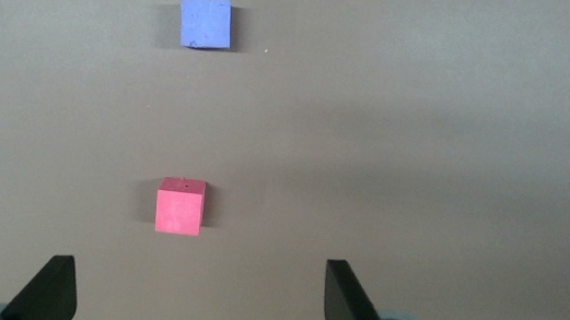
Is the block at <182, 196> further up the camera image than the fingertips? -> Yes
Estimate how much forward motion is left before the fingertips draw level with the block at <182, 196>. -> About 394 millimeters
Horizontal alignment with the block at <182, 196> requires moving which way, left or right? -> Left
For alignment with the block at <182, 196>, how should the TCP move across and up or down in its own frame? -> Left: 51 millimeters, then down: 68 millimeters
